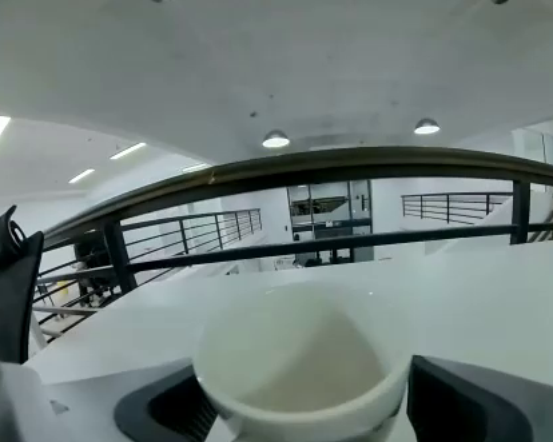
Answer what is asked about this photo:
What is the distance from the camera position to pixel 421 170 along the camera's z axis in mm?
452

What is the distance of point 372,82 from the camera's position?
3.786 m

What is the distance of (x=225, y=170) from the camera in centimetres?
53.2

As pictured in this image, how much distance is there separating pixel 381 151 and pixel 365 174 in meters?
0.071

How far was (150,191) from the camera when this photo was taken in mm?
572

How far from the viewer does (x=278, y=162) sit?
505 millimetres

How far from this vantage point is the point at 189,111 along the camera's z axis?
3362mm

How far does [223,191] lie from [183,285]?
255mm

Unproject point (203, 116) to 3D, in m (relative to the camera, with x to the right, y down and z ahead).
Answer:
(-1.378, -1.956, 3.691)

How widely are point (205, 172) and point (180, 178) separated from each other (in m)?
0.076

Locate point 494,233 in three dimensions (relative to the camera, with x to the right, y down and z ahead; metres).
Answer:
(0.706, 0.001, 0.435)

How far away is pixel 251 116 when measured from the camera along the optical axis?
433.4 cm

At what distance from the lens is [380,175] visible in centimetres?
47.6

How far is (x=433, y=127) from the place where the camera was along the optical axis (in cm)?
336.0

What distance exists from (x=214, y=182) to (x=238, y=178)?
0.066m

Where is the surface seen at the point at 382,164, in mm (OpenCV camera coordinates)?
(259, -150, 465)
